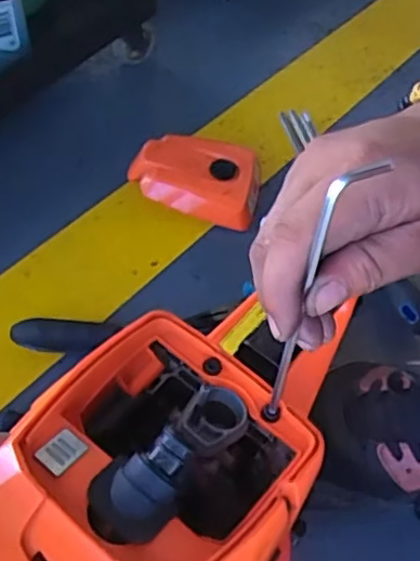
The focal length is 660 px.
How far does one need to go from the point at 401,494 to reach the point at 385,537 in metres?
0.038

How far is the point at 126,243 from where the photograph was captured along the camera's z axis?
0.628 m

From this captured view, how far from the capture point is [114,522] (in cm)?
26.3

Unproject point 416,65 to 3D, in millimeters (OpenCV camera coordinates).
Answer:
(264, -276, 843)

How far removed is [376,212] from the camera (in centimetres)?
26.5

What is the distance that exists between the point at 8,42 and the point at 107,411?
436mm

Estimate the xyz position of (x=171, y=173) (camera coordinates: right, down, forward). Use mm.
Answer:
(-38, -106, 651)

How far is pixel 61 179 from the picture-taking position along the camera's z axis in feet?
2.186

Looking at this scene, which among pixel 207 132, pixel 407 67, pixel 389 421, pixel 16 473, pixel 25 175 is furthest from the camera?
pixel 407 67

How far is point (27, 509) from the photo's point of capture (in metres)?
0.253

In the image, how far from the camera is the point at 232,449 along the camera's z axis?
328mm

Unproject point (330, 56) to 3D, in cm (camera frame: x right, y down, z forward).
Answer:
(15.3, -28.5, 83.4)

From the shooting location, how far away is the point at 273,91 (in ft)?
2.530

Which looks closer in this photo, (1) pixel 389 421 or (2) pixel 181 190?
(1) pixel 389 421

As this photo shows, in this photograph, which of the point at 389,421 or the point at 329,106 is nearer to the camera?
the point at 389,421

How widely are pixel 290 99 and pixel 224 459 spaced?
1.787ft

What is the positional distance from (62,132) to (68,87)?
59mm

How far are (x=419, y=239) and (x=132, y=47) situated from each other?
58.1 cm

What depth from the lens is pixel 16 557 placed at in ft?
0.814

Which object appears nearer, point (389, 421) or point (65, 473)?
point (65, 473)

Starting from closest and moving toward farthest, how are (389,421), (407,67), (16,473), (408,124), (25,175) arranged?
(16,473) → (408,124) → (389,421) → (25,175) → (407,67)

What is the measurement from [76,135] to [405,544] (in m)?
0.484

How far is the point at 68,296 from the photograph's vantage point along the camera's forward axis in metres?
0.601
